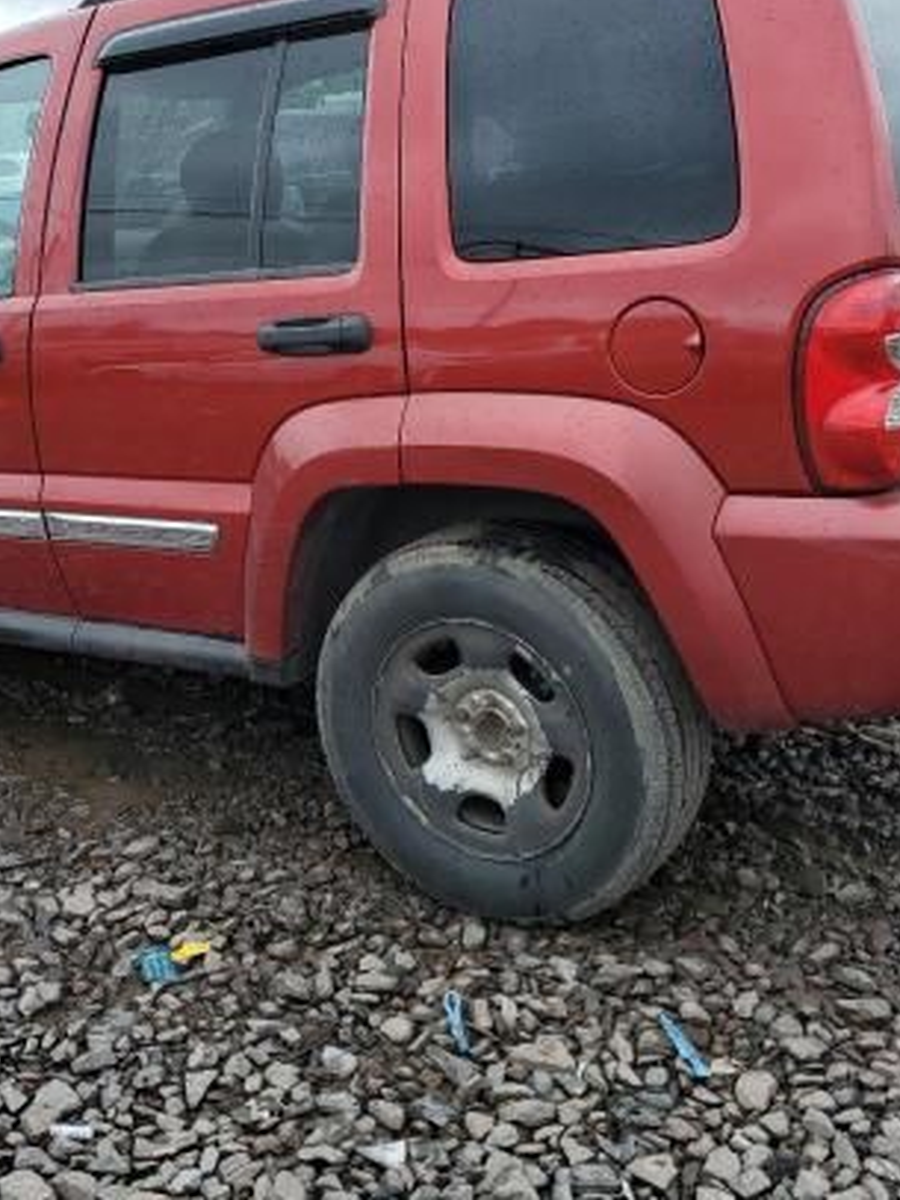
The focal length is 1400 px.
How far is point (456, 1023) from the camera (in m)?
2.555
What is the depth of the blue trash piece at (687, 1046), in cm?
243.6
